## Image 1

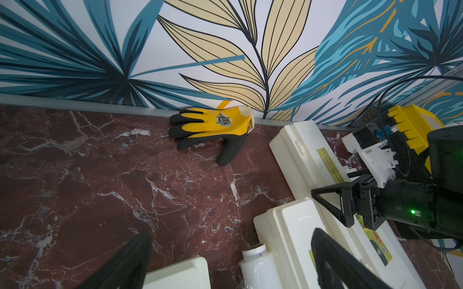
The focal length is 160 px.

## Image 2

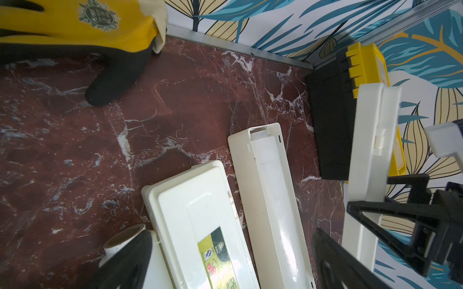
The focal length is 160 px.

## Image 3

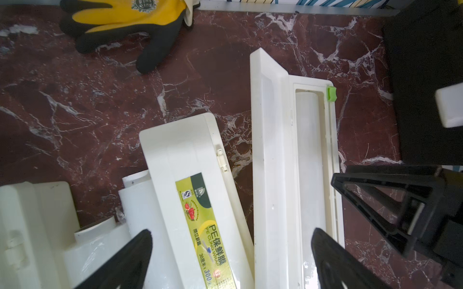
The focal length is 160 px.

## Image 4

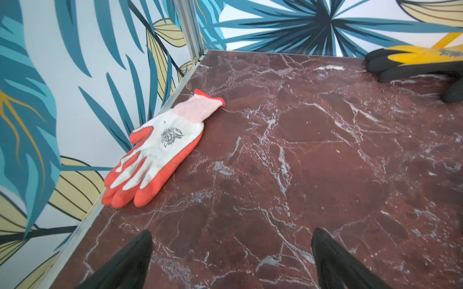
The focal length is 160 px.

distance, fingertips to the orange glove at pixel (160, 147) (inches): 7.5
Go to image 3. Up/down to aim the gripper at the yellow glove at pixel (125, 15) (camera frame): up
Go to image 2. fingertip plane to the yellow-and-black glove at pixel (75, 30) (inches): 6.1
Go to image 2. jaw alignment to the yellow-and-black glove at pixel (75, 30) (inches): left 6.9, up 4.5
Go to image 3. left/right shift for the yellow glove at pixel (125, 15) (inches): left 6.3
